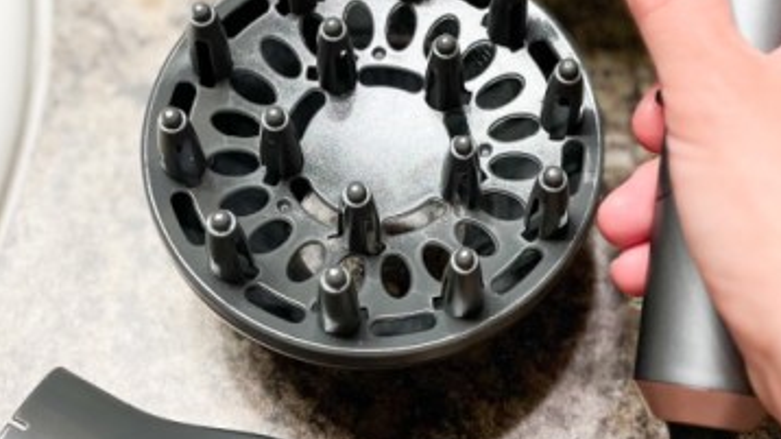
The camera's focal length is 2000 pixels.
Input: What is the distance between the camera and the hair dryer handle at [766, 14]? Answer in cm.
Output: about 50 cm
